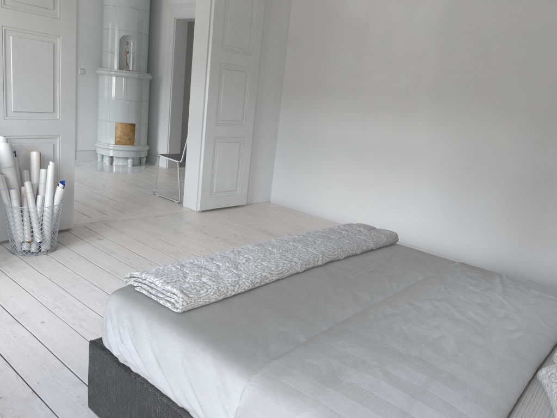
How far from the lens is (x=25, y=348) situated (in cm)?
221

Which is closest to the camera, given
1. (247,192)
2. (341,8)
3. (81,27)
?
(341,8)

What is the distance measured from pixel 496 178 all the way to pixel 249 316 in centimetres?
322

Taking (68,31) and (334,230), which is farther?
(68,31)

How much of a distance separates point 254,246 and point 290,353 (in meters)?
0.79

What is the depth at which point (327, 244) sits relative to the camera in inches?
86.8

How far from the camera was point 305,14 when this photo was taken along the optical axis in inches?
204

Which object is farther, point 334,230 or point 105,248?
point 105,248

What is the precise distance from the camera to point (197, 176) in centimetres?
487

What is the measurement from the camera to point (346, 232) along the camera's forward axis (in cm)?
247

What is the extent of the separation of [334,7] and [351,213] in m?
2.11

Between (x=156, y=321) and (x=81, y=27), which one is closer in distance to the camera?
(x=156, y=321)

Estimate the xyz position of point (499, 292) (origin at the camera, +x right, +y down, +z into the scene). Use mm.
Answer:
(845, 323, 1843)

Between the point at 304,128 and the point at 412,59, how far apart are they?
4.59ft

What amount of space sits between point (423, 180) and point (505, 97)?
0.99 metres

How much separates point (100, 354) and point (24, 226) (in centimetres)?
190

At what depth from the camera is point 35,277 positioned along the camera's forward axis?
2.96 m

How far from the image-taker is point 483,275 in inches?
81.9

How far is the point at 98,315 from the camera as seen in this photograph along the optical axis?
8.44 ft

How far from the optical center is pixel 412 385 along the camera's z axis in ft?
3.96

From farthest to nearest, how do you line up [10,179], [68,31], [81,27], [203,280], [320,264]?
1. [81,27]
2. [68,31]
3. [10,179]
4. [320,264]
5. [203,280]

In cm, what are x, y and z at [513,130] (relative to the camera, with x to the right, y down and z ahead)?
(192, -62, 393)

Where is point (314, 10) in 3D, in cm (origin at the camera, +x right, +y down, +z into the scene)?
(38, -208, 510)
